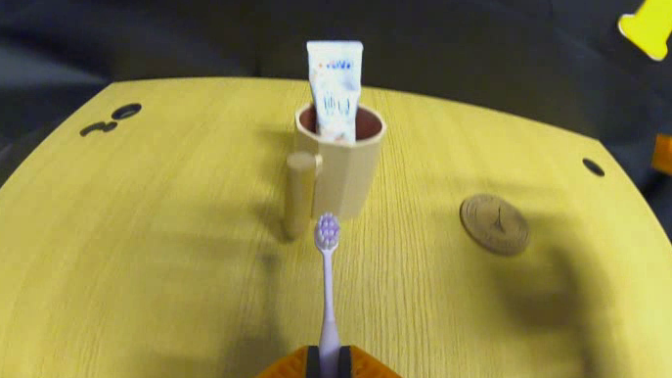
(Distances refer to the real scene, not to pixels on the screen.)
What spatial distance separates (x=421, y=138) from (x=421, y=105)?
0.387 feet

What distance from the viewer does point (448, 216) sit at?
0.31m

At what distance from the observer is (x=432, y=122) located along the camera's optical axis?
0.46 meters

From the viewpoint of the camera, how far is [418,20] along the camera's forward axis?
38.7 centimetres

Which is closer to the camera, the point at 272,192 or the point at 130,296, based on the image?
the point at 130,296

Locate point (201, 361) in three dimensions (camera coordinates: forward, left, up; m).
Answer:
(0.174, 0.096, -0.136)

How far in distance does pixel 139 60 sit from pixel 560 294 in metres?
0.72

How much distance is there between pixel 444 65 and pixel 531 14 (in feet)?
0.62

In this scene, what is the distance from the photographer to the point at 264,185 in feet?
1.04

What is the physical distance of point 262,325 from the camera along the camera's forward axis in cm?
20.5

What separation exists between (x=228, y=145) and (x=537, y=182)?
1.389 feet

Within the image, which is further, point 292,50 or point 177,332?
point 292,50

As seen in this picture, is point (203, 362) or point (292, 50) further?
point (292, 50)

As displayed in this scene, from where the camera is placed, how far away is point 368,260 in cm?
26.2

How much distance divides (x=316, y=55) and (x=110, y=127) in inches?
13.54

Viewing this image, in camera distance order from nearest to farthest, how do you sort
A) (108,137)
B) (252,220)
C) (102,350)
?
(102,350) < (252,220) < (108,137)

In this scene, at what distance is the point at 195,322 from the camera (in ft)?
0.65

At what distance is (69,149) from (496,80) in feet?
2.28

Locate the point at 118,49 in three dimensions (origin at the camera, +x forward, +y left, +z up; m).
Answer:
(0.395, 0.370, 0.286)

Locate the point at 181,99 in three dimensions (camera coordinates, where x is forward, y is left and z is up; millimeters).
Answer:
(449, 249, 171)

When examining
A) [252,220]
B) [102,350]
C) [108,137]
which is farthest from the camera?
[108,137]

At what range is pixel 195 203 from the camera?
287mm

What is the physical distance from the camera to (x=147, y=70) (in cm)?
45.7
